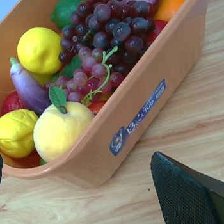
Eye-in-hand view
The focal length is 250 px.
1. If the hand keeps moving straight where it points, how far until the fingertips are level with the orange bin seen at <145, 107> (inches)? Leave out the unit.
5.8
2. how far sideways is the orange bin seen at <145, 107> from the tool tip
Use inches. Leave out the unit. Use signs: + is right.
3.5
3. Is the gripper's aim off the lemon seen at <39, 49> by no more than 2 inches?
no
4. Is the gripper pointing at the lime seen at <69, 9> tightly enough, meaning within 0.88 inches?
no
5. Along the approach direction, how far is the lemon seen at <39, 49> past the fingertips (inches)? Leave out the unit.
9.5
